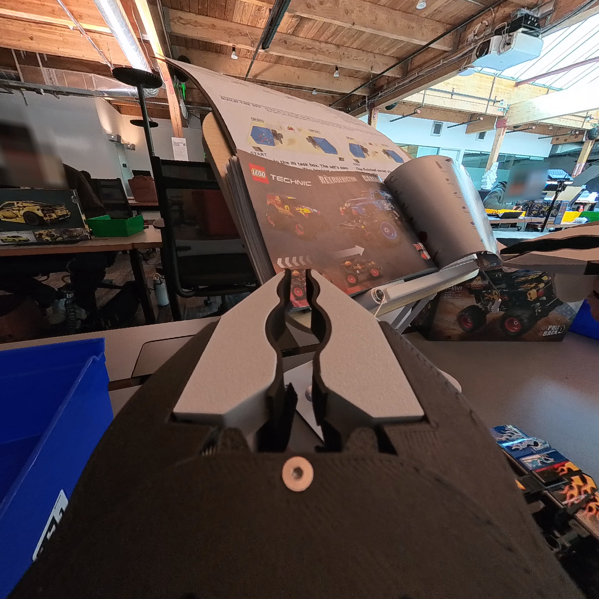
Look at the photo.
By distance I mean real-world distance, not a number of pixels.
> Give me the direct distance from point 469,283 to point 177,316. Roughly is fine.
1.7 m
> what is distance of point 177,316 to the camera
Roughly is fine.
1.7 m
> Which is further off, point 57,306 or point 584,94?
Point 584,94
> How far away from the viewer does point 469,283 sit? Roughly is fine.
0.4 m
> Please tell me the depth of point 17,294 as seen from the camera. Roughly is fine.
1.7 m
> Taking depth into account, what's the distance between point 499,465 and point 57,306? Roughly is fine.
2.6 m
